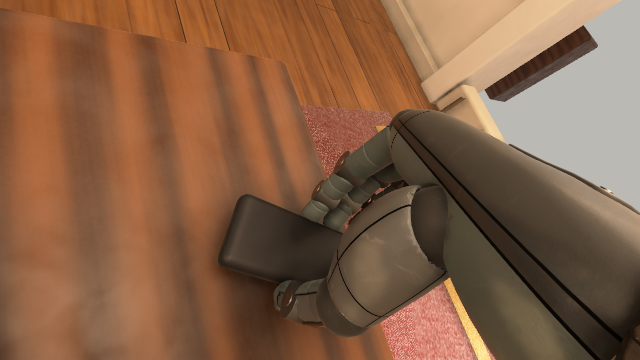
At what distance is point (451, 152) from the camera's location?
0.090 m

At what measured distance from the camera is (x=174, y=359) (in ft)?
0.509

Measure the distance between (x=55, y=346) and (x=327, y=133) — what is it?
0.879m

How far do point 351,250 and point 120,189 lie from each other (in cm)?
15.7

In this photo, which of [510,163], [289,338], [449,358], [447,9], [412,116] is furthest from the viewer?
[447,9]

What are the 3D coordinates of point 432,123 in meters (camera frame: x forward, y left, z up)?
(0.110, -0.045, 0.022)

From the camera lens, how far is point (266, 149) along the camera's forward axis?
24.9cm

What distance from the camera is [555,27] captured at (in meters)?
1.214

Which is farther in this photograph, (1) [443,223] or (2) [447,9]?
(2) [447,9]

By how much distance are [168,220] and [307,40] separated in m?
1.147

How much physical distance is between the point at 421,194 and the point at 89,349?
17.5 centimetres

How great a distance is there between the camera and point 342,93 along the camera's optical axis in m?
1.139

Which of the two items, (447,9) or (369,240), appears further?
(447,9)

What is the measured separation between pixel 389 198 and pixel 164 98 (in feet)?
0.656

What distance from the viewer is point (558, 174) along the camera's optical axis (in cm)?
7.0

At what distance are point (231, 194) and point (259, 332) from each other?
0.323 ft

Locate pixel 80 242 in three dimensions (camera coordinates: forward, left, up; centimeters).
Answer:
(15.3, 13.2, -3.4)

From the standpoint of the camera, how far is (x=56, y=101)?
0.174 meters

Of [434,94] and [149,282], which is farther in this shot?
[434,94]

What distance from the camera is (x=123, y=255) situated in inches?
6.35

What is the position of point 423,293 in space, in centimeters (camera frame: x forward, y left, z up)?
(9.2, -3.4, -3.8)

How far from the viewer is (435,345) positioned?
84.5 cm

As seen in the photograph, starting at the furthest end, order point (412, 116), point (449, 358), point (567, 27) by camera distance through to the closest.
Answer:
point (567, 27) → point (449, 358) → point (412, 116)
